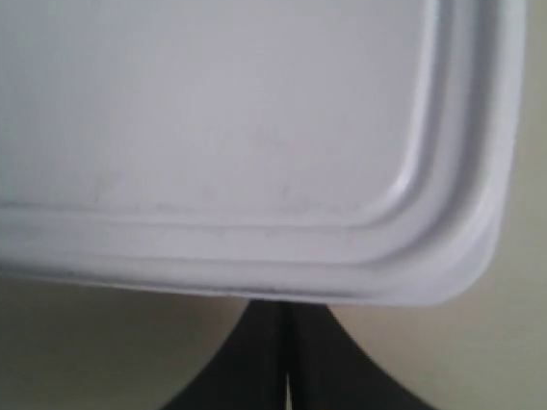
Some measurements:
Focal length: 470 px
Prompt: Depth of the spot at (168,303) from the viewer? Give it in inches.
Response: 7.0 inches from the camera.

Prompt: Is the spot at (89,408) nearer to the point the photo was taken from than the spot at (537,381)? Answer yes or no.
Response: No

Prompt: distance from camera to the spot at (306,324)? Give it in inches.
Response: Looks like 3.6 inches.

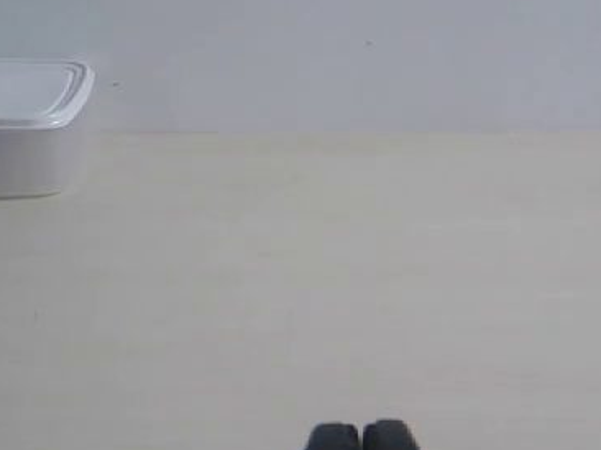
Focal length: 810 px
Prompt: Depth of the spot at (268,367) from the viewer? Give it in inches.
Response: 17.4 inches from the camera.

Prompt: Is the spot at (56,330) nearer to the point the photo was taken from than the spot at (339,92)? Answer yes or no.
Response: Yes

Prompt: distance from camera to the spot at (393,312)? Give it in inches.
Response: Looks like 19.2 inches.

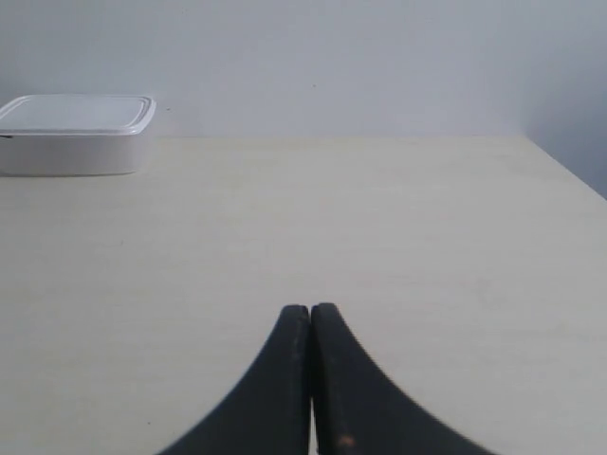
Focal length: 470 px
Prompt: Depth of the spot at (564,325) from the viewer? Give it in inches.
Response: 15.6 inches from the camera.

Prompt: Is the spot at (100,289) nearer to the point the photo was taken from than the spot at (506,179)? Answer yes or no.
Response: Yes

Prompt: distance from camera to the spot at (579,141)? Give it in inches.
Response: Looks like 30.9 inches.

